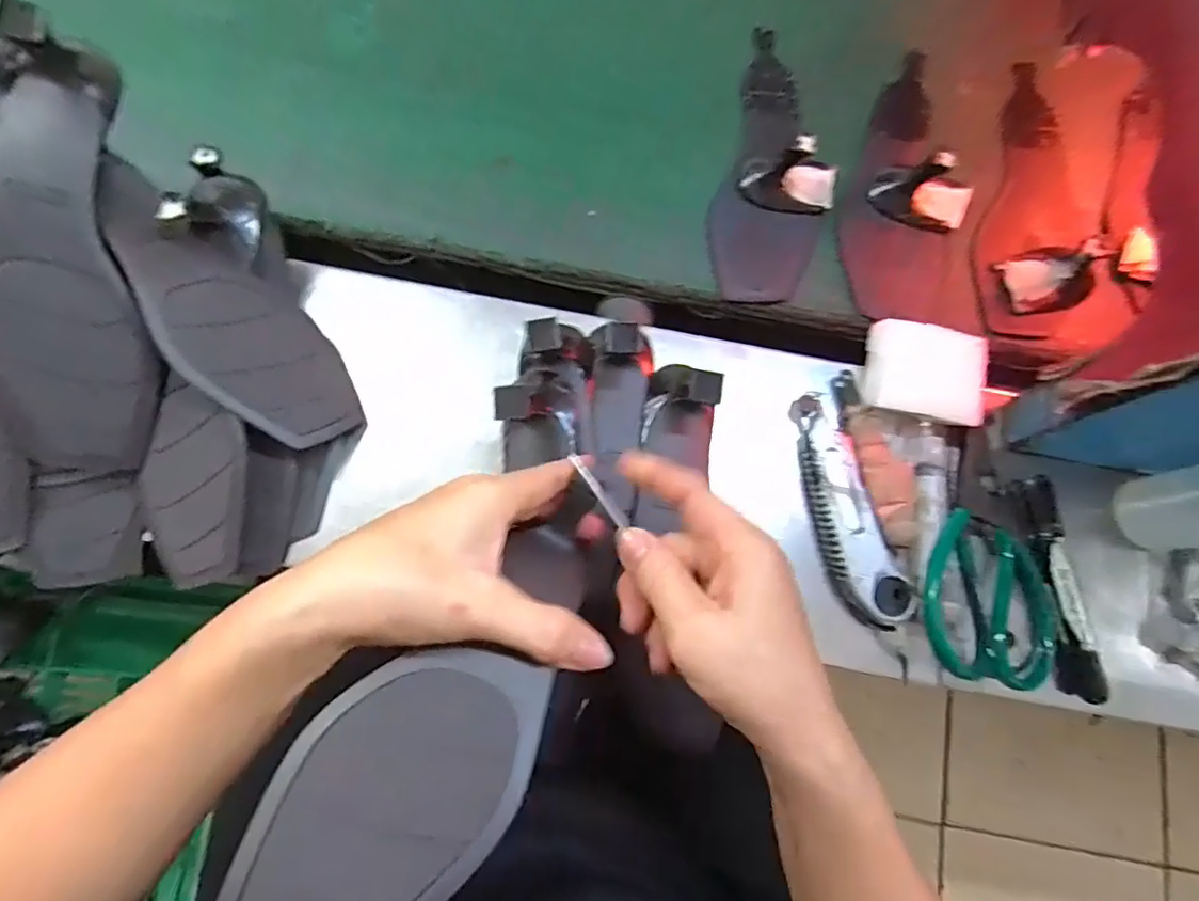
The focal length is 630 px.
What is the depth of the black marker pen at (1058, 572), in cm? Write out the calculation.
Opposite edges: (1025, 479), (1087, 704)
True size across the view ≈ 14.8 cm
Size in the image = sqrt((1087 - 1025)^2 + (704 - 479)^2) = 233 px
Depth = focal length * true size / size in the image = 630 * 14.8 / 233 = 40.0 cm
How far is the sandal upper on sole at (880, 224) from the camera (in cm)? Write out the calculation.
Opposite edges: (916, 50), (959, 331)
True size across the view ≈ 21.4 cm
Size in the image = sqrt((959 - 916)^2 + (331 - 50)^2) = 284 px
Depth = focal length * true size / size in the image = 630 * 21.4 / 284 = 47.5 cm
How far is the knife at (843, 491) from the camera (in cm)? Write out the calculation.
Opposite edges: (814, 391), (884, 630)
True size across the view ≈ 16.1 cm
Size in the image = sqrt((884 - 814)^2 + (630 - 391)^2) = 249 px
Depth = focal length * true size / size in the image = 630 * 16.1 / 249 = 40.7 cm
